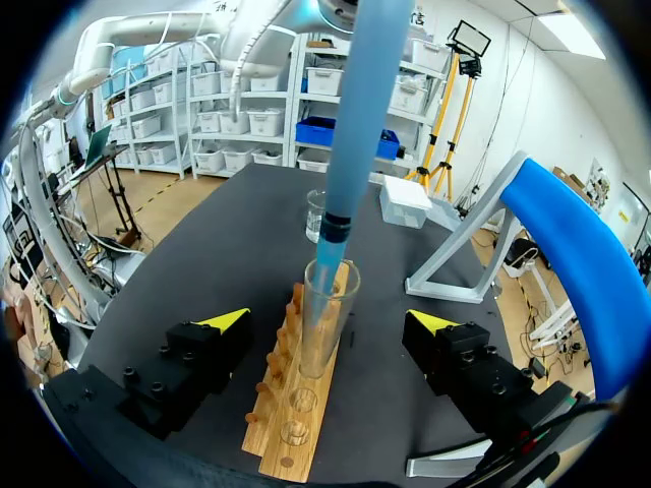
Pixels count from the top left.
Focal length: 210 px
The surface at x=219, y=105 further away than the white tip box located at x=406, y=202?
Answer:
Yes.
Is it the surface at x=149, y=232 or the surface at x=273, y=376 that's farther from the camera? Tell me briefly.
Answer:
the surface at x=149, y=232
Is the surface at x=424, y=105 less than 0.8 metres out from the lens?
Answer:
No.
Okay, the surface at x=298, y=180 versus the surface at x=228, y=77: which one's closer to the camera? Tell me briefly.
Answer:
The nearer one is the surface at x=298, y=180.
How far from the white tip box located at x=406, y=202 is the surface at x=424, y=105 (m)? Tell me briefly.
Answer:
Around 1.849 metres.
Range to the surface at x=468, y=248 (m)? Tell me briefly.
Answer:
0.451 metres, roughly.
